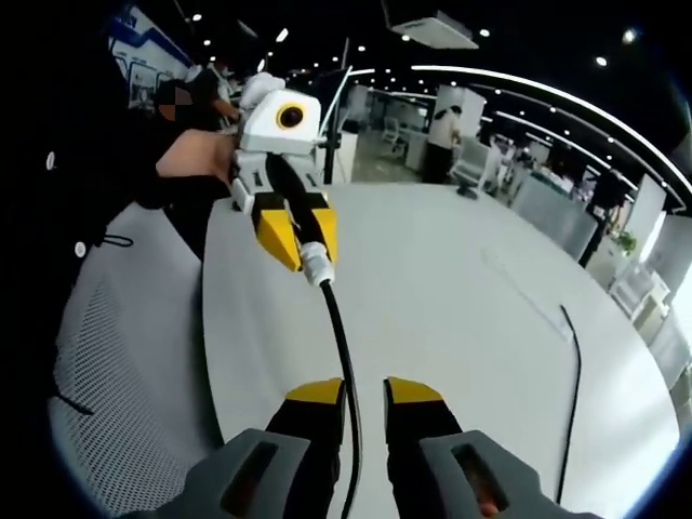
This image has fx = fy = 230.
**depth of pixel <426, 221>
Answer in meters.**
Close to 0.589 m.

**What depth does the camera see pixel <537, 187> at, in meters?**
Pixel <537, 187> sits about 0.800 m away.

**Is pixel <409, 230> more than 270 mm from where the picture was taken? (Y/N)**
Y

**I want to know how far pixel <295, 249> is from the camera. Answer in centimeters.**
Somewhere near 15.4 cm.

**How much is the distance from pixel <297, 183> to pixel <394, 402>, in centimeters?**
Roughly 17.4 cm in a straight line.

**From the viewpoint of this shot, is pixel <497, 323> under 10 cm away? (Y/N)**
N

